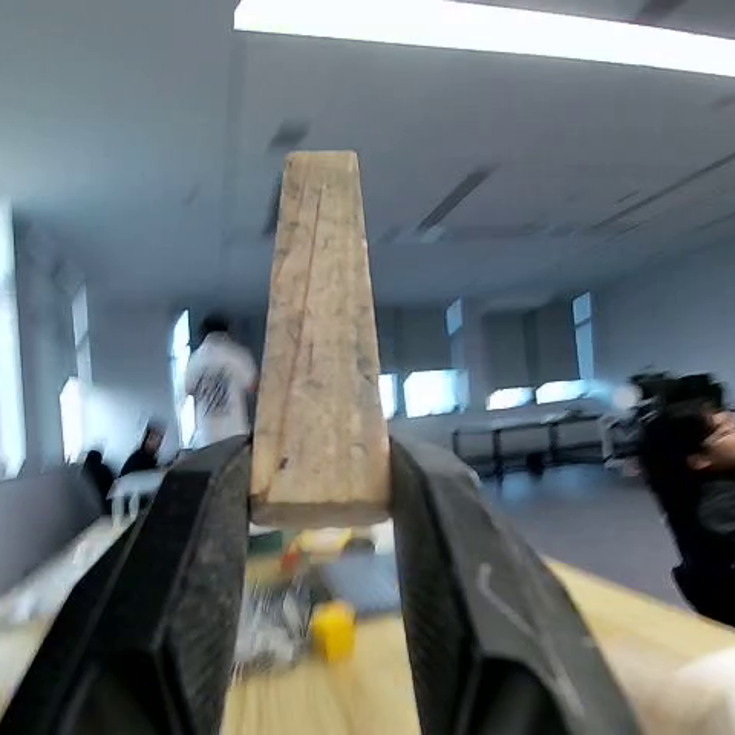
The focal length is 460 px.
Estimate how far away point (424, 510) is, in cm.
6.9
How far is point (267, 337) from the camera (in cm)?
11.5
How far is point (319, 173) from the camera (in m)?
0.161
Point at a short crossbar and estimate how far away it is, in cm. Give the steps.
Pixel: (320, 307)
Opposite edges: (265, 339), (377, 339)
Apparent span = 377 - 265 = 112 px
Physical span ~ 2.8 cm
Depth = focal length * physical span / apparent span = 460 * 2.8 / 112 = 11.5 cm
